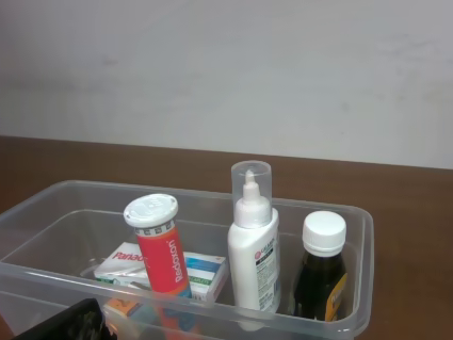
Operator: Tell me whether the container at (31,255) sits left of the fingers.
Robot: yep
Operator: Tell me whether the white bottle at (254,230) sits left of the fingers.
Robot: yep
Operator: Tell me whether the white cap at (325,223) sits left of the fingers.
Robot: nope
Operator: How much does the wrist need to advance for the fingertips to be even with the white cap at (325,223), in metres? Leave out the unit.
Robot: 0.141
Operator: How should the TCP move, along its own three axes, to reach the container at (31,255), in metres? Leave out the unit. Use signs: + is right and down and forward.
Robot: [-0.231, 0.123, 0.202]
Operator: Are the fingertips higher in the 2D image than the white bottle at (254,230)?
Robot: nope
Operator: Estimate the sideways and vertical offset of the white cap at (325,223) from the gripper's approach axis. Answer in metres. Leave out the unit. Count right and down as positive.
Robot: [0.039, 0.051]
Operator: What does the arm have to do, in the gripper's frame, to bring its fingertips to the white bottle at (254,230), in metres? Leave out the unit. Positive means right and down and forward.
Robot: [-0.012, 0.066, 0.156]
